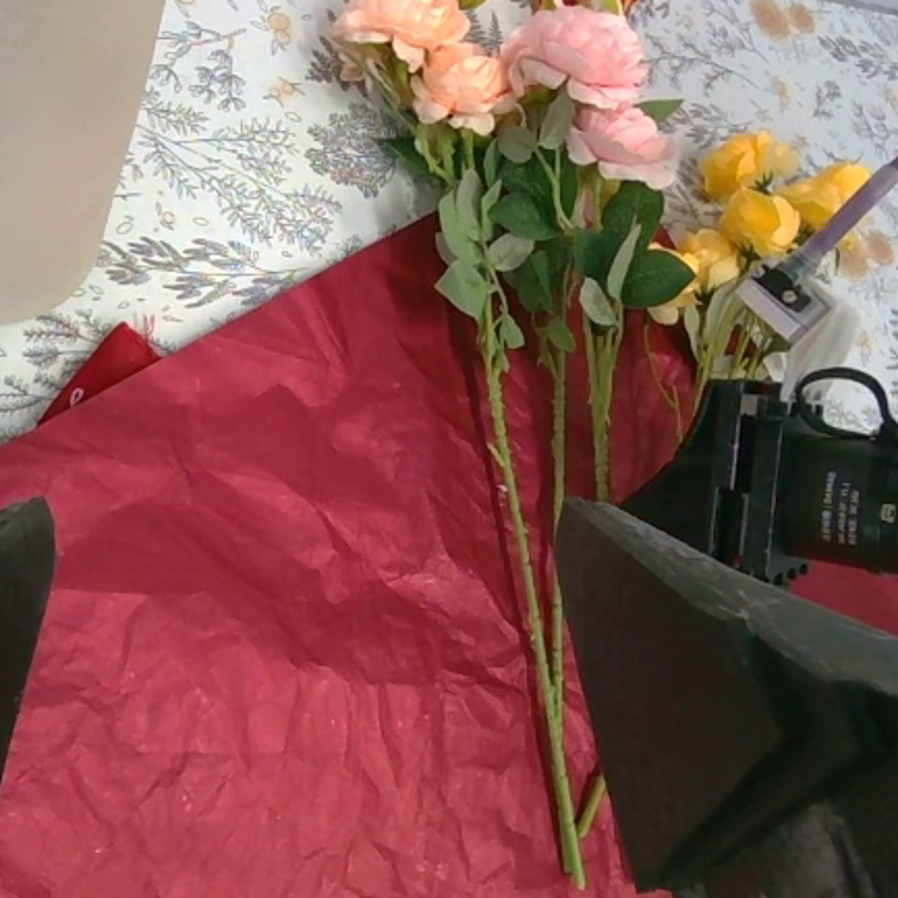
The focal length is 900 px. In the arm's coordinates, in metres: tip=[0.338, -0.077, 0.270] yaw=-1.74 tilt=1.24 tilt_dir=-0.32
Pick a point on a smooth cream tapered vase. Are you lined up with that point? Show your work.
Smooth cream tapered vase: at (11, 17)
Spot straight below the gripper: (78, 637)
Error right in the picture ≈ -0.057 m
Error up in the picture ≈ 0.134 m
Picture right, in the arm's axes = (cos(yaw), sin(yaw)) = (cos(-1.74), sin(-1.74)) = (-0.168, -0.986)
Picture up, in the arm's axes = (-sin(yaw), cos(yaw)) = (0.986, -0.168)
Move = error right × picture right + error up × picture up = -0.057 × (-0.168, -0.986) + 0.134 × (0.986, -0.168) = (0.142, 0.034) m
Goal = tip + move = (0.338, -0.077) + (0.142, 0.034) = (0.480, -0.043) m
Length of the move = √(0.142² + 0.034²) = 0.146 m
Lined up (within 0.02 m)? 0.146 ≥ 0.02, so no
